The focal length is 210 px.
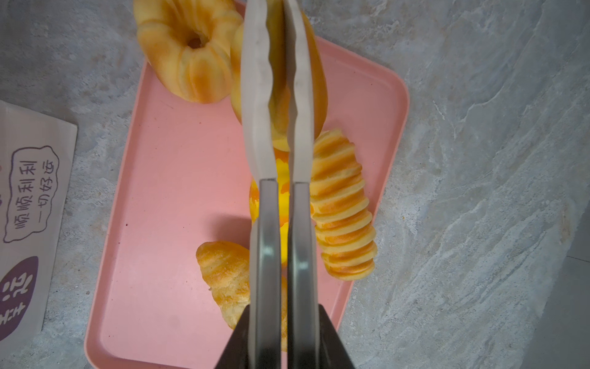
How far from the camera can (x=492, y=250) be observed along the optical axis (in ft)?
0.94

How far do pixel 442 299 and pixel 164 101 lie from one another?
41.4 cm

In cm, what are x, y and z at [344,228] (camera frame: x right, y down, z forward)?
(5.7, 2.6, 19.5)

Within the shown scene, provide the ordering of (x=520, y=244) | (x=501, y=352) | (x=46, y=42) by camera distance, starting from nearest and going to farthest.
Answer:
(x=46, y=42)
(x=520, y=244)
(x=501, y=352)

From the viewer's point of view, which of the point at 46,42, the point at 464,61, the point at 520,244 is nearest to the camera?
the point at 46,42

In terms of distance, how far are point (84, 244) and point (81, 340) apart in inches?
4.11

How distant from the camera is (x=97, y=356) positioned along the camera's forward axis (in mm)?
223

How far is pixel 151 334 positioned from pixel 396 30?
423 millimetres

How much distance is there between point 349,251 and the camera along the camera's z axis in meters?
0.20

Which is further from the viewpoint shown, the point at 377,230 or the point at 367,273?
the point at 377,230

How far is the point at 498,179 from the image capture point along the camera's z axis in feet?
0.90

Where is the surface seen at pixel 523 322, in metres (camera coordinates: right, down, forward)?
(0.363, 0.171, 0.312)

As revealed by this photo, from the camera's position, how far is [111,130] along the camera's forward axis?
208 millimetres

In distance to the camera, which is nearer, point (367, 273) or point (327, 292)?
point (367, 273)

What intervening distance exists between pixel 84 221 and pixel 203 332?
6.69 inches

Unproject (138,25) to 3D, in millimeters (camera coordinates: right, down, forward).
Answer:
(-109, -122, 155)

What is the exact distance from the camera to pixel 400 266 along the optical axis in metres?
0.27

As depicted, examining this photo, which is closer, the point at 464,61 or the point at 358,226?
the point at 358,226

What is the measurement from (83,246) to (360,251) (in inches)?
11.25

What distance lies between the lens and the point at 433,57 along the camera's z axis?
243mm

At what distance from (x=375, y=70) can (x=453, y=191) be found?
0.17 meters

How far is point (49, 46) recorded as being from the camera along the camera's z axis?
193 millimetres

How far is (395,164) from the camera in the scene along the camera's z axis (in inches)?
9.97
